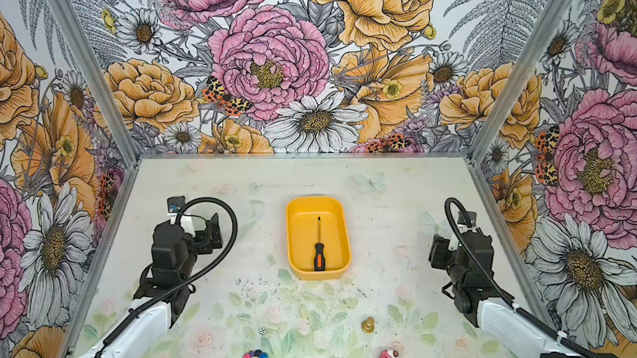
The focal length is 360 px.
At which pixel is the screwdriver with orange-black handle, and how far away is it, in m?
(319, 265), 0.941 m
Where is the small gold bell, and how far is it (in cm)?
(367, 326), 85.0 cm
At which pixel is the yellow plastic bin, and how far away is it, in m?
(303, 211), 1.091 m
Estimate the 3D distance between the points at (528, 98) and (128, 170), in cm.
127.8
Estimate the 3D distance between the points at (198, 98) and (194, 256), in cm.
55.1
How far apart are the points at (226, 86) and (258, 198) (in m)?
0.35
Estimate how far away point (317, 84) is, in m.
1.07
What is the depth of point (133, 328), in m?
0.53
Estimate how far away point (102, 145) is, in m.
1.09
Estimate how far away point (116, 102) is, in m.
1.10
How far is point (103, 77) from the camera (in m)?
1.04
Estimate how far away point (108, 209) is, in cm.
112.7
